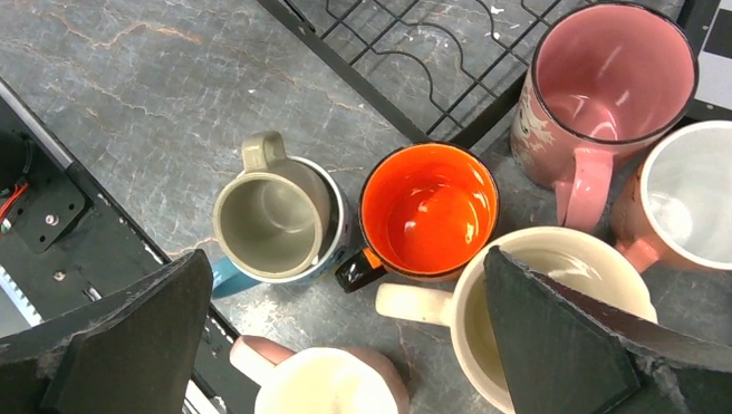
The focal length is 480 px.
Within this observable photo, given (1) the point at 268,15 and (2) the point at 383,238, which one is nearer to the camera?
(2) the point at 383,238

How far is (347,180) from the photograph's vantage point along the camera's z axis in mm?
408

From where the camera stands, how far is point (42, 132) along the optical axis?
1.551ft

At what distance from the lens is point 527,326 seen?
0.372 ft

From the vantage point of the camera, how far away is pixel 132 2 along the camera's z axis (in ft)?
1.605

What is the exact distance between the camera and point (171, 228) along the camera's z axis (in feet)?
1.401

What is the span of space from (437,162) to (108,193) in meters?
0.315

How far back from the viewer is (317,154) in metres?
0.418

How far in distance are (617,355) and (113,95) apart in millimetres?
506

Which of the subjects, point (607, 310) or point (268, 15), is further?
point (268, 15)

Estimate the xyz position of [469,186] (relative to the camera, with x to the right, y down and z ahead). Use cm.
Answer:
(7.5, -1.5, 35.5)

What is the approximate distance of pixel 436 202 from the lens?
384mm

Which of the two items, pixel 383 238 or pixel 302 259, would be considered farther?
pixel 383 238

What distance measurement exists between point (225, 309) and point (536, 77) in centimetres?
29.5

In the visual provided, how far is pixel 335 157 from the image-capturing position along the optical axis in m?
0.414

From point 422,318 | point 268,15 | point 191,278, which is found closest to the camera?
point 191,278

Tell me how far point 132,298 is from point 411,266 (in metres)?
0.284

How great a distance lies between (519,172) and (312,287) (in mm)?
189

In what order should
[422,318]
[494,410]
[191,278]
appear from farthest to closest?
[494,410], [422,318], [191,278]

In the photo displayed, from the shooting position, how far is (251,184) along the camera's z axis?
0.282 meters

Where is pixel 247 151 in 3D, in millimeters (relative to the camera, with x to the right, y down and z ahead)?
(-68, -32, 273)

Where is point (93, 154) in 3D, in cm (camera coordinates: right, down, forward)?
(-26.5, -5.1, 45.8)
